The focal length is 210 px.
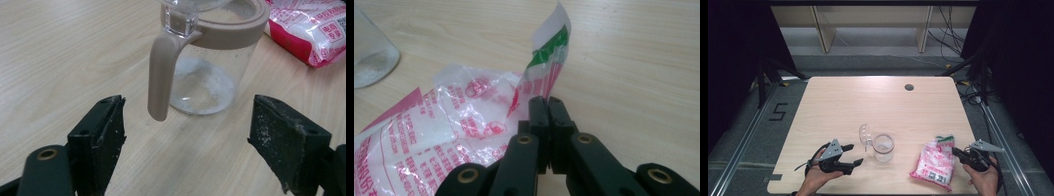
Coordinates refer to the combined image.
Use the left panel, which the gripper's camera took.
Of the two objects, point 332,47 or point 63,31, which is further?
point 63,31

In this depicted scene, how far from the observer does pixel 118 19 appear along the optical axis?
0.305 meters

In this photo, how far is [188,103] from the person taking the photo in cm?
19.0

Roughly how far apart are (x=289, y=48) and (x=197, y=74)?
176 millimetres

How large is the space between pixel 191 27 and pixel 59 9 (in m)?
0.279

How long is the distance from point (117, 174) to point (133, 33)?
7.59 inches

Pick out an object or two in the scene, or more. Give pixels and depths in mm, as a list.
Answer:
- jar [208,74]: 163 mm

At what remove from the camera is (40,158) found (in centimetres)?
6.4

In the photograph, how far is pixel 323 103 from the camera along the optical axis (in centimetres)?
22.5

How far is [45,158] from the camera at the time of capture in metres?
0.064

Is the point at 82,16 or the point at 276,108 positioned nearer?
the point at 276,108

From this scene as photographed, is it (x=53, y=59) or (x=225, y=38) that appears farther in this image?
(x=53, y=59)

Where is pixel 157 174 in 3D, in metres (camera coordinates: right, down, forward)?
(-0.012, 0.058, 0.161)

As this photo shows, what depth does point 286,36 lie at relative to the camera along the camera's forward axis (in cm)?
26.4

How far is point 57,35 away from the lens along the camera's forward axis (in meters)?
0.268

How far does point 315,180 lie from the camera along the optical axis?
71mm

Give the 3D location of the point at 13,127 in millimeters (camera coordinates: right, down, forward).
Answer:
(-136, 25, 177)

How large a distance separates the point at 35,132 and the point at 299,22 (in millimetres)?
303
